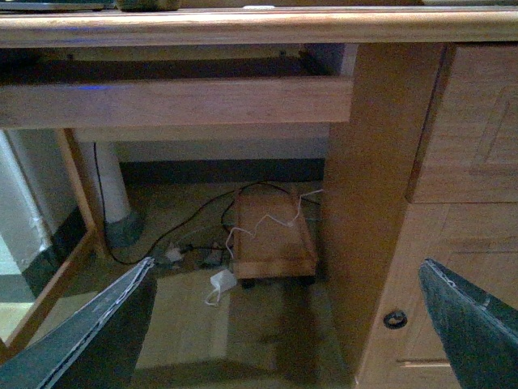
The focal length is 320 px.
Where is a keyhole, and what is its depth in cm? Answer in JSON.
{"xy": [396, 318], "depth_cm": 56.0}
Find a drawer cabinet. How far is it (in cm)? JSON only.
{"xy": [477, 203], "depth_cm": 43.6}
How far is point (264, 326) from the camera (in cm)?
86.1
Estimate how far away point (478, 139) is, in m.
0.386
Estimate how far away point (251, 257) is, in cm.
99.6
